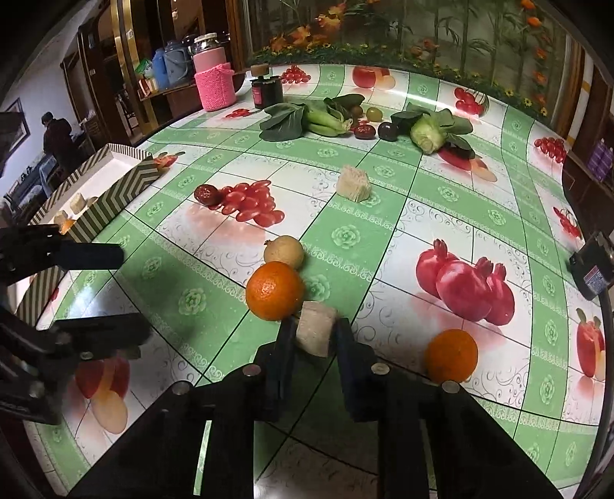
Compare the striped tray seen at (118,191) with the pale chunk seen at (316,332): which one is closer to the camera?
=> The pale chunk.
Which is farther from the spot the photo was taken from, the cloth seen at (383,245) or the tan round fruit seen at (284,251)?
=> The cloth.
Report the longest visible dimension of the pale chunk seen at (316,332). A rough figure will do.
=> 1 inch.
